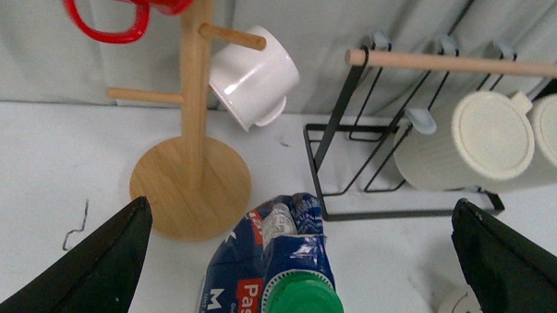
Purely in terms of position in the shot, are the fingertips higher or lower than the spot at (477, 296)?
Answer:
higher
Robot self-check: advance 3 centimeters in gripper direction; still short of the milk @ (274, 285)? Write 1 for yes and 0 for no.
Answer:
0
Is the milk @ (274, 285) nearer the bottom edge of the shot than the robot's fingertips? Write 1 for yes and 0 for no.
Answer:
1
